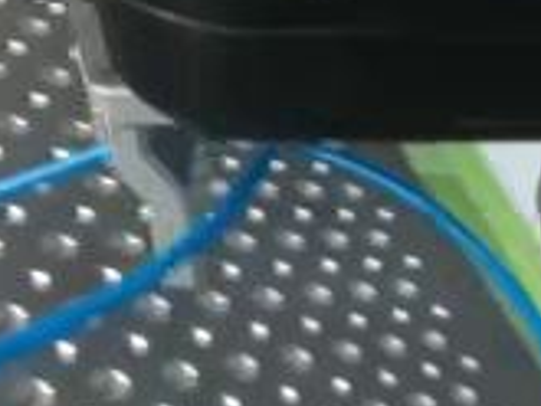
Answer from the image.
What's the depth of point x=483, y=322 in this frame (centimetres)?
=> 33.8 cm
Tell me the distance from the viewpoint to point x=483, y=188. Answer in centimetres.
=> 39.7 cm
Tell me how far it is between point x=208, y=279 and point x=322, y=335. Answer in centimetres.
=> 3.8 cm
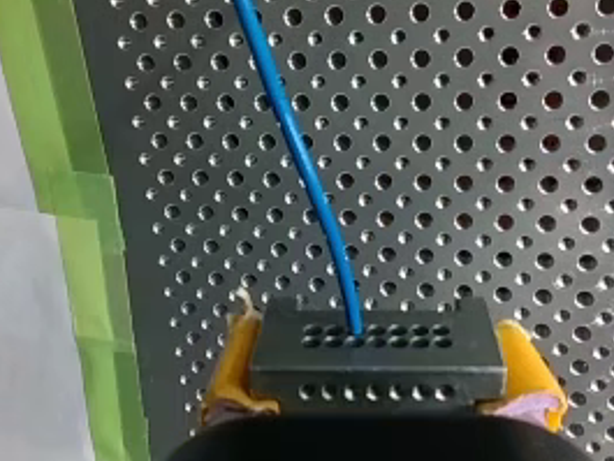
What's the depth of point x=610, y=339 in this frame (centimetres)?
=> 34.6 cm
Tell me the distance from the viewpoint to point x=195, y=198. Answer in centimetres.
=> 38.6 cm
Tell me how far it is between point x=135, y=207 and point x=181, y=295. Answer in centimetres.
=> 5.7 cm
